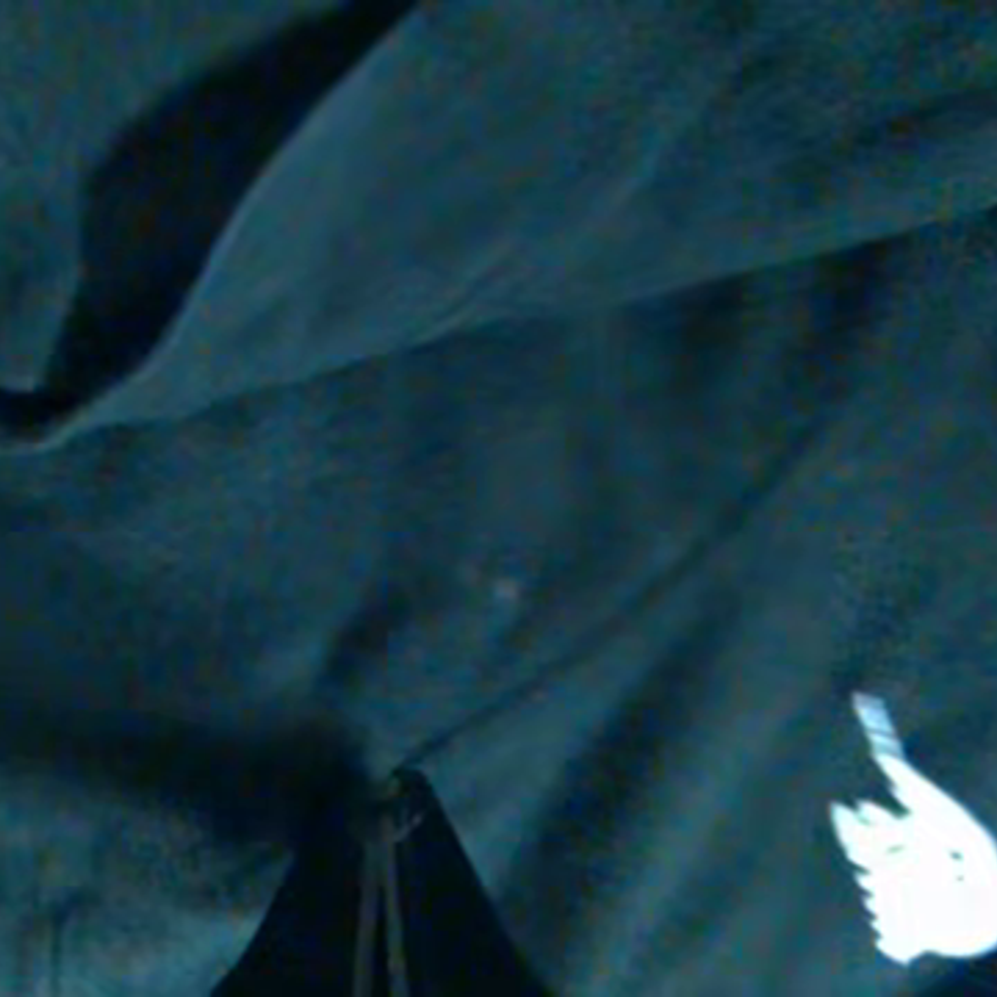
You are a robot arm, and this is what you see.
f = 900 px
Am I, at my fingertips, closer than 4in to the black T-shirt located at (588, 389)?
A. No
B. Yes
B.
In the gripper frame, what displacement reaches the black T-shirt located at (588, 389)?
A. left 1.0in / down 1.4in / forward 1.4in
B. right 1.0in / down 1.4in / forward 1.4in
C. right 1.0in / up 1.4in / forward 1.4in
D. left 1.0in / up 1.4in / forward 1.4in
C.
